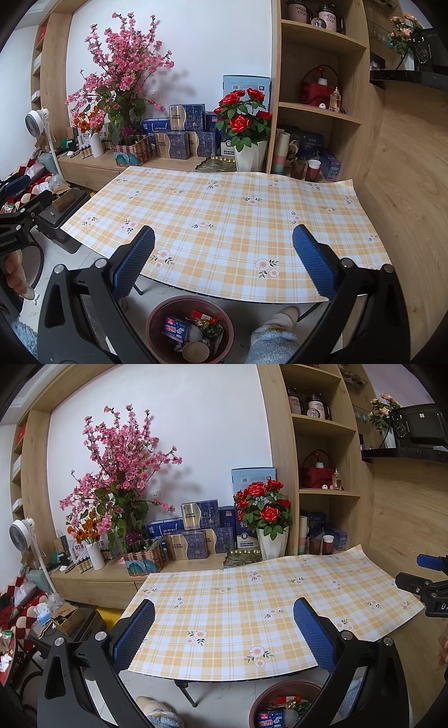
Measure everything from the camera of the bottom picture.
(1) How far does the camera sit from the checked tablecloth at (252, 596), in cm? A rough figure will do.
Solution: roughly 61 cm
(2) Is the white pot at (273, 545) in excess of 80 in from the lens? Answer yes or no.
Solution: no
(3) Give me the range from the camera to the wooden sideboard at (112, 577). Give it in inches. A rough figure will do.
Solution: roughly 36 in
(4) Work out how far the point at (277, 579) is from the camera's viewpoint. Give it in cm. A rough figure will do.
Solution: roughly 70 cm
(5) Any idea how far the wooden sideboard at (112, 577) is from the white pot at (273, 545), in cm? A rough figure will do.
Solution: roughly 98 cm
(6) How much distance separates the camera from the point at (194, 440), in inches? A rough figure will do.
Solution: roughly 38 in
